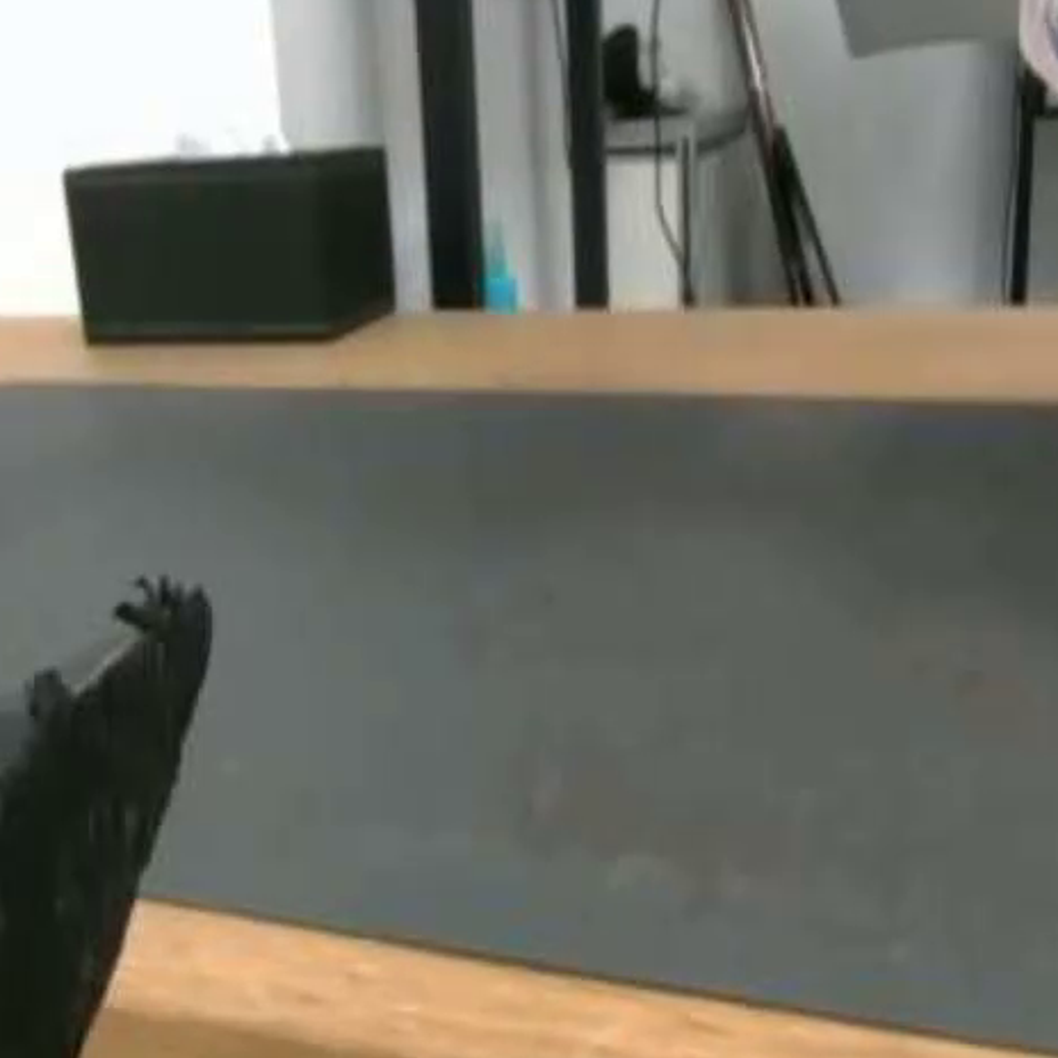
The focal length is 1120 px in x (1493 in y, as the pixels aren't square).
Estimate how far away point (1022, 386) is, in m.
0.579
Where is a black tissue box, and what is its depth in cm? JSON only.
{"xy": [190, 245], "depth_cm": 78.7}
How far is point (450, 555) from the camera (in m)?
0.427
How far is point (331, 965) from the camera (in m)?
0.245
